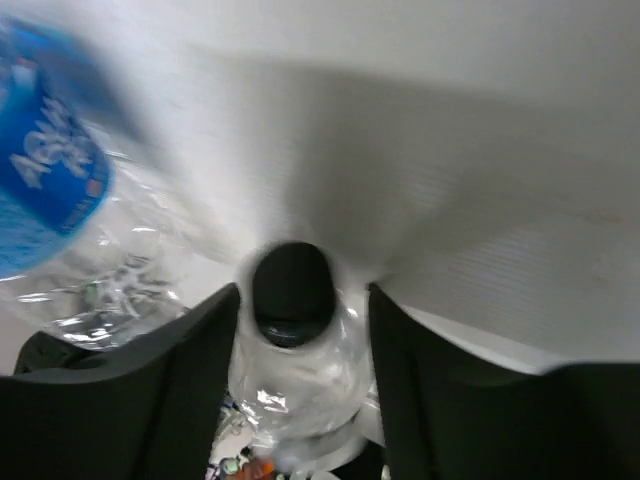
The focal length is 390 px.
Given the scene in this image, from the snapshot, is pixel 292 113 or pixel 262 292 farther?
pixel 262 292

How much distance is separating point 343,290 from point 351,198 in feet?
0.20

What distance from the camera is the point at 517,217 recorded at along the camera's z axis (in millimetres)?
82

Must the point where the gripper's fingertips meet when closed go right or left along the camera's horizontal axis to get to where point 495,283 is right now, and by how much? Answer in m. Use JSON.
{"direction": "right", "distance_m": 0.055}

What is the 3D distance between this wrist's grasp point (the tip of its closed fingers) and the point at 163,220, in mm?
87

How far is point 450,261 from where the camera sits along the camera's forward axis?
0.11m

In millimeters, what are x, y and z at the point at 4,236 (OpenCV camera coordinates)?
(-82, -2, 100)

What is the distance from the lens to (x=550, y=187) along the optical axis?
2.81 inches

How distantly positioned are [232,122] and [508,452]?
0.09 metres

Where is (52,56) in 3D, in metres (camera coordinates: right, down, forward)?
(-0.076, -0.054, 0.110)

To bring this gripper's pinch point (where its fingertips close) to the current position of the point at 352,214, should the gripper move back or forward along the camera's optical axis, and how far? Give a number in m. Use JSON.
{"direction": "back", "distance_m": 0.040}

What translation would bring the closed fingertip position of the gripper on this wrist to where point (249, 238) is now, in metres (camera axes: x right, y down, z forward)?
(-0.023, -0.020, 0.011)

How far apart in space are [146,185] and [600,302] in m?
0.16

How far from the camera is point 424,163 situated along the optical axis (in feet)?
0.27

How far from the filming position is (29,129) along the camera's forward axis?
96 millimetres

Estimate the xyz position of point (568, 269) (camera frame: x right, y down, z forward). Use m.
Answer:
(0.057, 0.005, 0.089)

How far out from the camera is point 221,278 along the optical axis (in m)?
0.24

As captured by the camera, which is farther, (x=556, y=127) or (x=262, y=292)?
(x=262, y=292)

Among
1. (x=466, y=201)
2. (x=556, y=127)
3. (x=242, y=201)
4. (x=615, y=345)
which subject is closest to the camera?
(x=556, y=127)

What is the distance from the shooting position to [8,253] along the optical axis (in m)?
0.10

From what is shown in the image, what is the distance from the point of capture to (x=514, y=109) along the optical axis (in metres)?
0.06

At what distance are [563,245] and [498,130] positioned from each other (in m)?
0.03

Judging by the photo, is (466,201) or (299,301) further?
(299,301)

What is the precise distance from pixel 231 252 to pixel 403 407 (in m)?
0.12

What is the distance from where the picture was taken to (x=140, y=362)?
75 millimetres

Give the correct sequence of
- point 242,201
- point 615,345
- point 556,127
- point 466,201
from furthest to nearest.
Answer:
point 242,201, point 615,345, point 466,201, point 556,127
